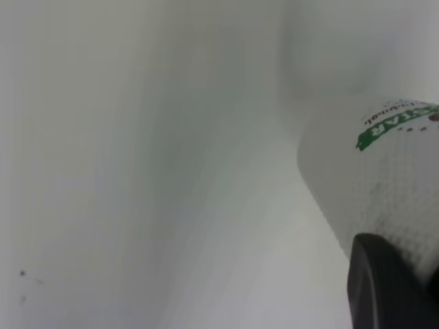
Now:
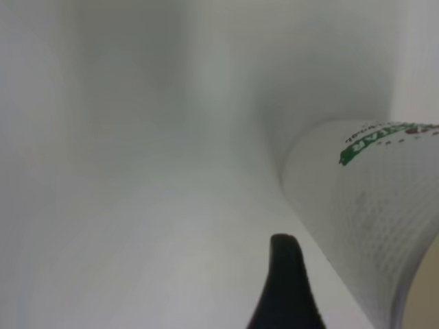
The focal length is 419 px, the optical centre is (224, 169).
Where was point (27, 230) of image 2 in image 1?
[218, 161]
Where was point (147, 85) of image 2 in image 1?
[320, 65]
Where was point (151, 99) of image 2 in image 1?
[321, 76]
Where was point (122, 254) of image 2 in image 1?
[278, 193]
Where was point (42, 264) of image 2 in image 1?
[223, 188]
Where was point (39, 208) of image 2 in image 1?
[229, 147]
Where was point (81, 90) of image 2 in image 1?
[273, 65]
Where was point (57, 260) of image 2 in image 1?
[233, 187]
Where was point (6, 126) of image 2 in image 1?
[219, 86]
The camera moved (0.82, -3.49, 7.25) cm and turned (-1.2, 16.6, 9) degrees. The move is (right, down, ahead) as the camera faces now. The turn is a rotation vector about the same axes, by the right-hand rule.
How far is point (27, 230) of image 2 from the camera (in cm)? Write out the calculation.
Match in image 1: (218, 161)
Lens distortion: small
With the camera's turn undone = (218, 161) rotated by (1.2, -16.6, -9) degrees = (91, 163)
Parallax in y = 163 - 230 = -67 px
Pixels from centre = 163 - 169 = -6 px
Depth = (focal length * move down - pixels from centre * move ahead) / parallax = (419 * (-3.49) - (-6) * 7.25) / (-67) = (-1462.31 - (-43.5)) / (-67) = -1418.81 / (-67) = 21.2 cm
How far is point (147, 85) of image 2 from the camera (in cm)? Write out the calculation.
Match in image 1: (320, 65)
Lens distortion: small
With the camera's turn undone = (320, 65) rotated by (1.2, -16.6, -9) degrees = (180, 53)
Parallax in x = 180 - 147 = 33 px
Pixels from centre = 180 - 224 = -44 px
Depth = (focal length * move right - pixels from centre * move ahead) / parallax = (419 * 0.82 - (-44) * 7.25) / 33 = (343.58 - (-319)) / 33 = 662.58 / 33 = 20.1 cm
